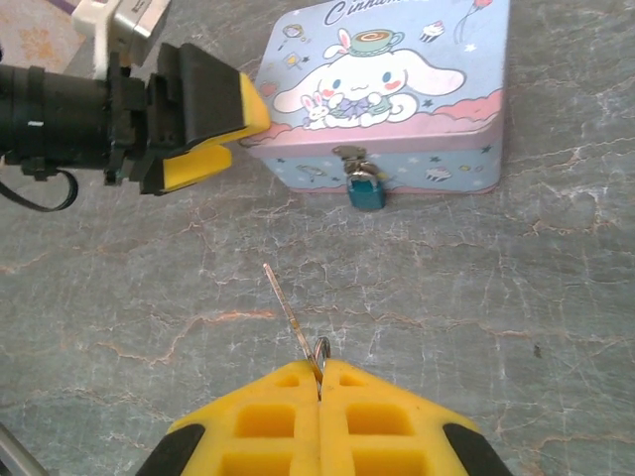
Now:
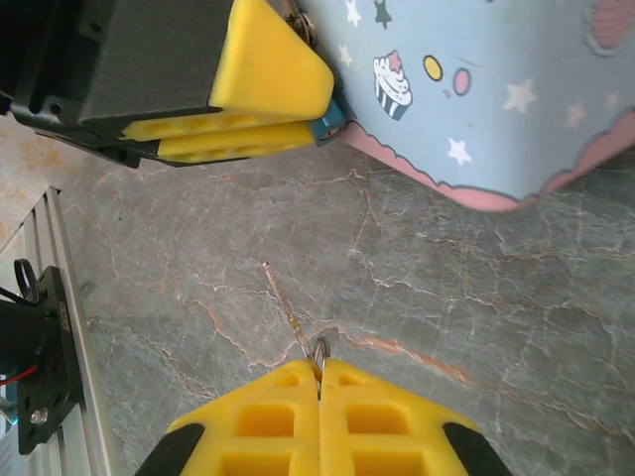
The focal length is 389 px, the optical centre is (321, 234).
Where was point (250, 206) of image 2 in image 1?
[124, 265]
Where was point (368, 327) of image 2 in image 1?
[219, 310]
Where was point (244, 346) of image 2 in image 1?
[143, 355]
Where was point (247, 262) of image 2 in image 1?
[132, 302]
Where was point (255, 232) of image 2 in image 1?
[133, 281]
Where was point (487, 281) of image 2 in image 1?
[273, 262]
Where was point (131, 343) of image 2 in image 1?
[43, 399]
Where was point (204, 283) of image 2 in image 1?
[101, 328]
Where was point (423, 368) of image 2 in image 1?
[251, 318]
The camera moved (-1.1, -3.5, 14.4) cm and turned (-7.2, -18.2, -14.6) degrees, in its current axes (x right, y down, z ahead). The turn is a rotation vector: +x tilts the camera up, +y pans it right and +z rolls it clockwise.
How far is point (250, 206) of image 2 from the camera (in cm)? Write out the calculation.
Match in image 1: (124, 265)
Lens distortion: small
Corrected for the turn = (124, 265) rotated by (7.2, 18.2, 14.6) degrees = (265, 184)
Disparity in y = 184 - 206 = -22 px
Pixels from centre = 184 - 234 = -50 px
Depth = (focal length × move down - pixels from centre × move ahead) / disparity = (389 × (-3.5) - (-50) × 14.4) / (-22) = (-1361.5 - (-720)) / (-22) = -641.5 / (-22) = 29.2 cm
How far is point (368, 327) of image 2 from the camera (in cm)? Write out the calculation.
Match in image 1: (219, 310)
Lens distortion: small
Corrected for the turn = (219, 310) rotated by (7.2, 18.2, 14.6) degrees = (335, 247)
Disparity in y = 247 - 327 = -80 px
Pixels from centre = 247 - 234 = 13 px
Depth = (focal length × move down - pixels from centre × move ahead) / disparity = (389 × (-3.5) - 13 × 14.4) / (-80) = (-1361.5 - 187.2) / (-80) = -1548.7 / (-80) = 19.4 cm
